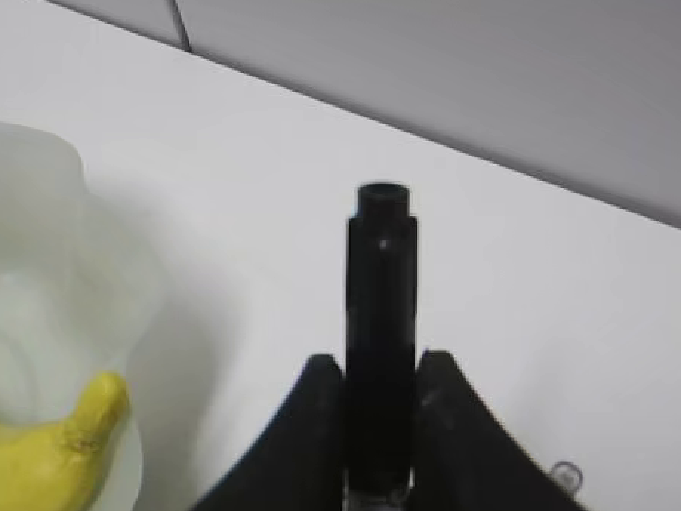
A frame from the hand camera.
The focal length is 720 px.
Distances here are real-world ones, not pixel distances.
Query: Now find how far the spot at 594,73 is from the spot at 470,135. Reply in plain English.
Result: Around 7.0 centimetres, point to point.
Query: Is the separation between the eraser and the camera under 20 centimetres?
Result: I can't see the eraser here.
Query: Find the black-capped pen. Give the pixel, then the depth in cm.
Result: 382,271, 10.1 centimetres
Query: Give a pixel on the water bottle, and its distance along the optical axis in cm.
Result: This photo doesn't show any water bottle.
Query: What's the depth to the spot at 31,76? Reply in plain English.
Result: 35.8 centimetres from the camera.
